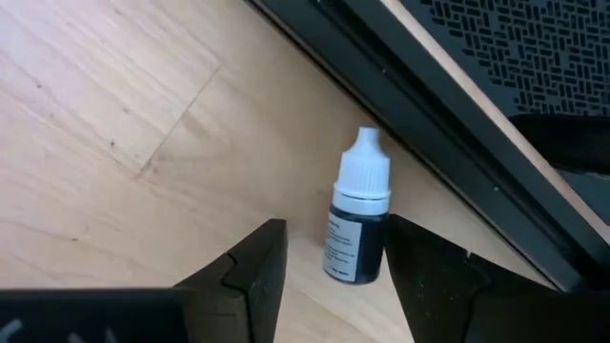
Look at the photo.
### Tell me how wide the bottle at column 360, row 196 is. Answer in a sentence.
The width across the bottle at column 360, row 196 works out to 1.7 centimeters.

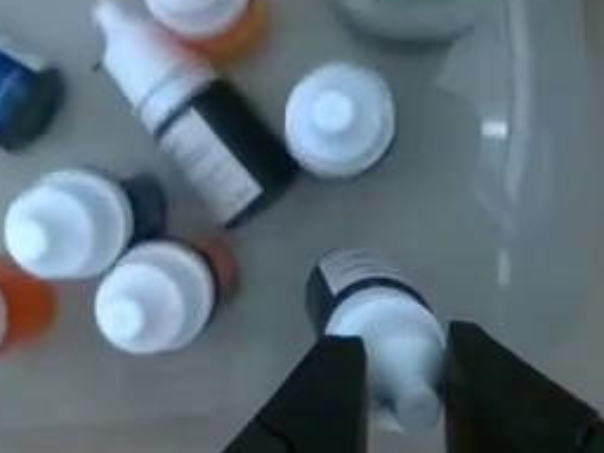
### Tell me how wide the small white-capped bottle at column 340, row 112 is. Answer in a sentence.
The width across the small white-capped bottle at column 340, row 112 works out to 1.7 centimeters.

